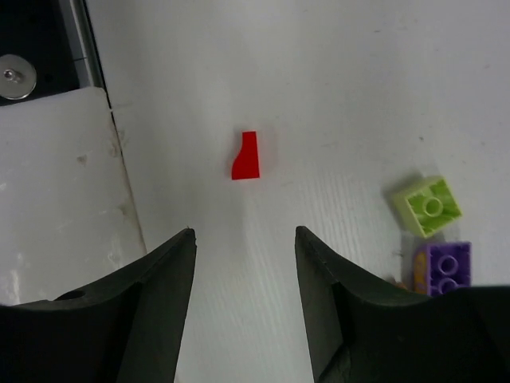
### Quick one: is the gripper right or left of the yellow-green lego at [427, 207] in the frame?
[A] left
[B] right
A

### Relative to the purple lego at [441, 263], is the gripper positioned on the left or the right in this image?
[A] left
[B] right
A

